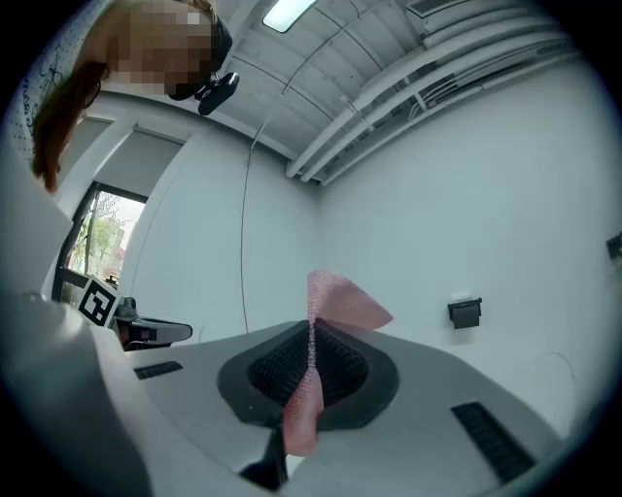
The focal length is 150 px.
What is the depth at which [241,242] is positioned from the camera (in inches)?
41.30

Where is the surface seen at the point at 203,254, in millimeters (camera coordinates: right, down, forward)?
(-707, 46, 841)

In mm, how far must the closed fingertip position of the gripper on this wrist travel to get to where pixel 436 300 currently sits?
974

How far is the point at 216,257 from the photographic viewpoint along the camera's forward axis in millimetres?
894

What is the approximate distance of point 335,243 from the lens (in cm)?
144.8

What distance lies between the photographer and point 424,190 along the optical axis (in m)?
0.87

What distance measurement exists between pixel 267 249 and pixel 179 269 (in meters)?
0.65

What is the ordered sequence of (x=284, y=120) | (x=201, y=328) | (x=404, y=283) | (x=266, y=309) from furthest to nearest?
1. (x=284, y=120)
2. (x=266, y=309)
3. (x=404, y=283)
4. (x=201, y=328)

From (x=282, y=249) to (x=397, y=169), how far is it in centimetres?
122.7

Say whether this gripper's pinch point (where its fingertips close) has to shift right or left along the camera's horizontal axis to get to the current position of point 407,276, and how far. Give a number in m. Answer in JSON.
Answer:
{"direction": "right", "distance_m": 0.641}

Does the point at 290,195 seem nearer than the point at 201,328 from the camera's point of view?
No

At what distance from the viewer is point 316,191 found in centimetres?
187.3

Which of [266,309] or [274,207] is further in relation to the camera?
[274,207]

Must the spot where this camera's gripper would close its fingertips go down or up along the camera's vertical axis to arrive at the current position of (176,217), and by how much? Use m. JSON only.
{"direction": "up", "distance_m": 0.253}

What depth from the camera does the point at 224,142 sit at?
115.2cm

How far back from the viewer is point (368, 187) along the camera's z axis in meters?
1.28

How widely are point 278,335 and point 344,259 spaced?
4.211 ft

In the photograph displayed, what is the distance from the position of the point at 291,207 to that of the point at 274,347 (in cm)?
151.5

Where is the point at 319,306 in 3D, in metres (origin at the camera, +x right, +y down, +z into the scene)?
(0.006, 0.047, 0.112)

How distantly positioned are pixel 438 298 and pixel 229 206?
1.57m

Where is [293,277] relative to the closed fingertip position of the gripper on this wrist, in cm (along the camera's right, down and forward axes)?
(-14.5, 20.4, 115.8)

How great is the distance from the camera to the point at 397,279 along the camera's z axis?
2.984 ft

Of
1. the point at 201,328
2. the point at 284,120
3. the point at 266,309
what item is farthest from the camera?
the point at 284,120

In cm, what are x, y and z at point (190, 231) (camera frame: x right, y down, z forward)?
(-80.4, -10.9, 82.1)

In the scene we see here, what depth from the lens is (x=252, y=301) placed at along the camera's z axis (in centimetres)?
96.7

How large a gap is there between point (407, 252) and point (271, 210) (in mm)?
1172
